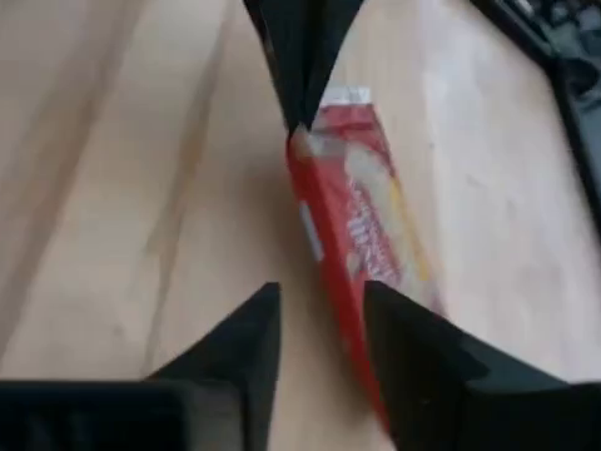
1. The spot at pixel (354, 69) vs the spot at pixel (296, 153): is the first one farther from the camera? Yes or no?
yes
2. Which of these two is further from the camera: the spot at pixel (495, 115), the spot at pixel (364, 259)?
the spot at pixel (495, 115)
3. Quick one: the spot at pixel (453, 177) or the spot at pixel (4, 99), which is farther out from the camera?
the spot at pixel (453, 177)
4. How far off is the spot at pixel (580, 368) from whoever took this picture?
353 mm
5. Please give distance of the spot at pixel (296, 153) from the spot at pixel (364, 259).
59 mm
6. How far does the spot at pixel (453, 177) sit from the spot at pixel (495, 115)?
150 mm
